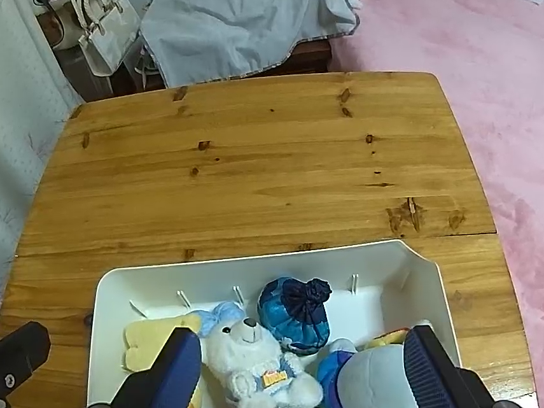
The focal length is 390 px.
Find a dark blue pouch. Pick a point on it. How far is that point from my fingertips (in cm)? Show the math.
Where the fingertips would meet: at (307, 339), depth: about 12.9 cm
Dark blue pouch: at (295, 314), depth: about 35.3 cm
Ahead = object depth - fingertip depth = 35.3 - 12.9 = 22.4 cm
Right of the fingertips: about -0.9 cm
Down from the fingertips: about 4.0 cm
Total distance = sqrt(ahead^2 + right^2 + down^2) = sqrt(22.4^2 + (-0.9)^2 + 4.0^2) = 22.8 cm
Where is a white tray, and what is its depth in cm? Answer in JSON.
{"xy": [425, 286], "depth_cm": 35.1}
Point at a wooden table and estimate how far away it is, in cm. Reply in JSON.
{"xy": [247, 165], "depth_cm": 51.4}
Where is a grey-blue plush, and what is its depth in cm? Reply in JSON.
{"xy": [378, 394], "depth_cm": 29.1}
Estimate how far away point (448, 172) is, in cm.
49.3
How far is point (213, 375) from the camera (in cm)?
34.7
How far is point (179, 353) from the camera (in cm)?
10.5
